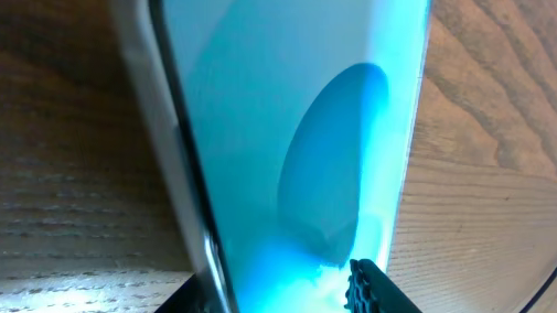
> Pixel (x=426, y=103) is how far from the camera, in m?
Depth: 0.111 metres.
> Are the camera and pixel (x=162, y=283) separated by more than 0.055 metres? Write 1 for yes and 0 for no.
1
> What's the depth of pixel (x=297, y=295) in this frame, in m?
Close to 0.111 metres.
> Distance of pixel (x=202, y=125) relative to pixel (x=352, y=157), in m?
I'd say 0.047 metres.
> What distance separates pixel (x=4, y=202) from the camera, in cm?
I'd estimate 6.3 centimetres.
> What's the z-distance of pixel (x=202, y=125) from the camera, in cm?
I'd say 7.3 centimetres.
